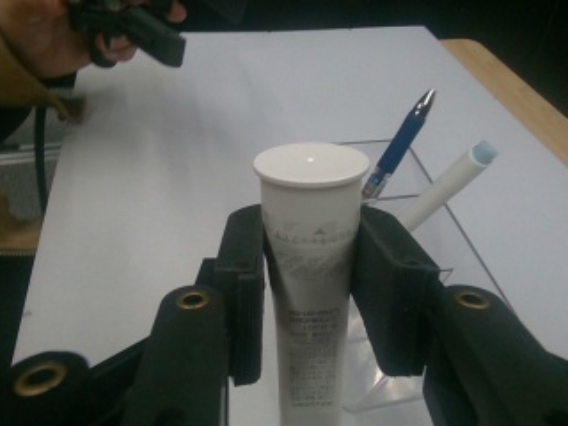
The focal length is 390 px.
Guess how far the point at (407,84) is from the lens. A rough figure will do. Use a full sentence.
The camera is separated from the point at (407,84) by 50 cm.
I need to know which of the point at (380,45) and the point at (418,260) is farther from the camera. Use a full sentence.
Ranking the point at (380,45) and the point at (418,260) by depth, the farther comes out as the point at (380,45).
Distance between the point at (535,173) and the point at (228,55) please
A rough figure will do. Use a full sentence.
As the crow flies, the point at (535,173) to the point at (228,55) is 38 cm.
